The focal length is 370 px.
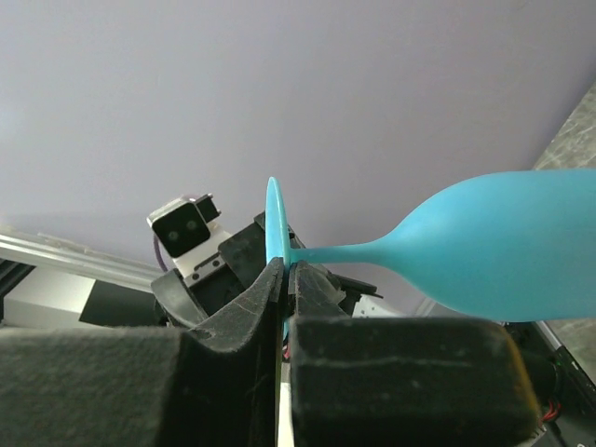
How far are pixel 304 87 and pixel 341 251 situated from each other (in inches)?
17.45

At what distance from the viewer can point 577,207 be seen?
150mm

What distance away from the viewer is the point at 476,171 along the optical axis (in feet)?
2.079

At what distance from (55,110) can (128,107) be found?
0.388 ft

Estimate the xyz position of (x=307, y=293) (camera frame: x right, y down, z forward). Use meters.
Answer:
(0.001, 0.020, 0.101)

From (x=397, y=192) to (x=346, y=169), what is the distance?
0.336 ft

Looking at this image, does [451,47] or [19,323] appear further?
[19,323]

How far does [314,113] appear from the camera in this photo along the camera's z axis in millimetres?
580

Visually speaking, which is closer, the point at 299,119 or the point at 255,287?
the point at 255,287

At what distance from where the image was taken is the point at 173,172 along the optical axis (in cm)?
63.5

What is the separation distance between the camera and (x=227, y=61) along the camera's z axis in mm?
541

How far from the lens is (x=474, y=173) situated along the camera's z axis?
2.082 ft

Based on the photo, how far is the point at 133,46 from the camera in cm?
52.8

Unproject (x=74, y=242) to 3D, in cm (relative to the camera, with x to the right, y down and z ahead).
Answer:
(-45.0, 4.2, 71.0)

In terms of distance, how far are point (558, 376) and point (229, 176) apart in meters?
0.554

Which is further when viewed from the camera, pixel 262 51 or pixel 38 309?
pixel 38 309

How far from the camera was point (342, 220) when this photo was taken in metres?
0.687
